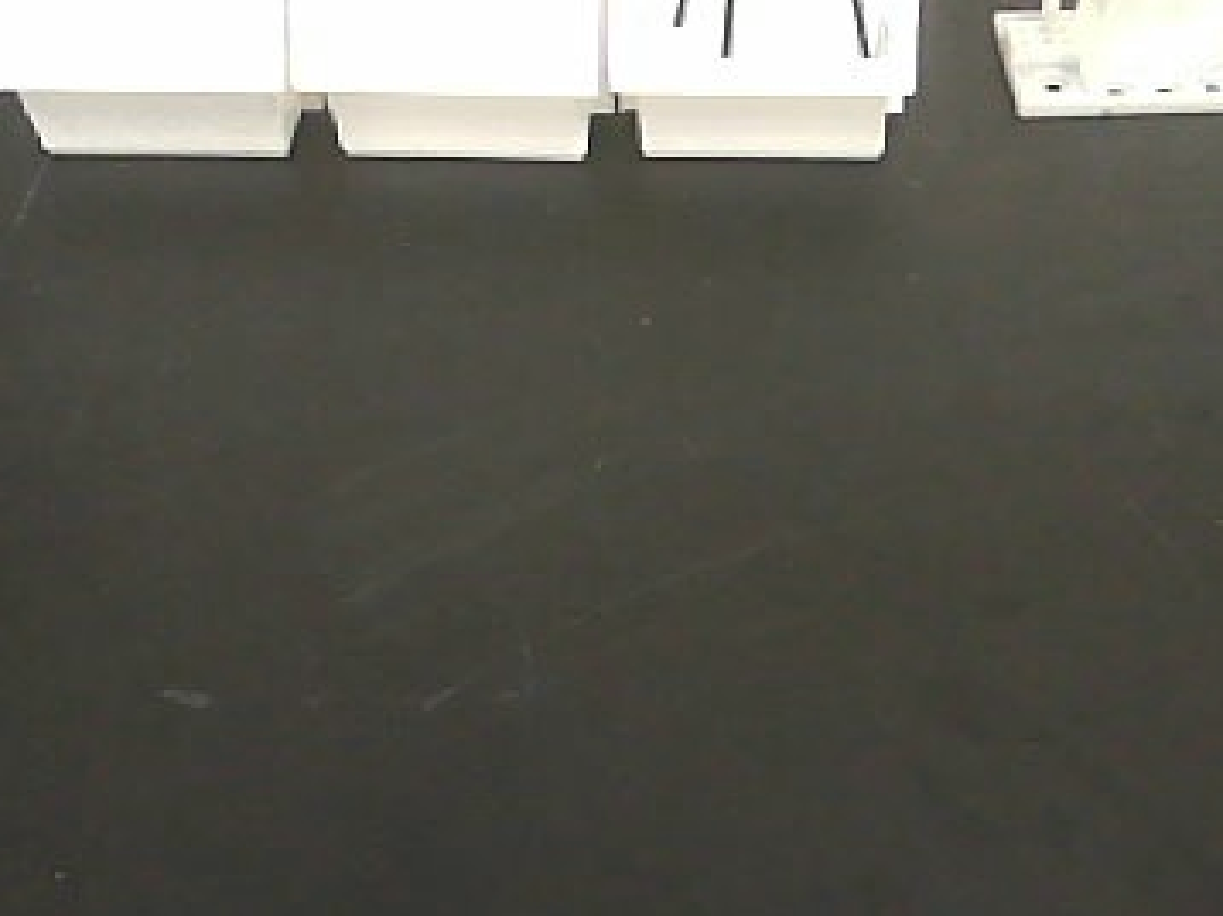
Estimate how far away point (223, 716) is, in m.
0.657
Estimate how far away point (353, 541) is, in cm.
71.7
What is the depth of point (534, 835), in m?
0.620
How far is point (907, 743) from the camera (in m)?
0.653
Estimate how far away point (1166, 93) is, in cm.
93.8
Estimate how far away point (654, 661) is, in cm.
67.7
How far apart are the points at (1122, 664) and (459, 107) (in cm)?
45.8
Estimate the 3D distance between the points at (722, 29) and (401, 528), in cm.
42.6
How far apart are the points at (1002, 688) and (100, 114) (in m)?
0.576
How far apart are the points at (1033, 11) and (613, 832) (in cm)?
59.6
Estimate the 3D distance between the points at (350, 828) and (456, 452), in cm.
21.0
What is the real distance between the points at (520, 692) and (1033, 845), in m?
0.209
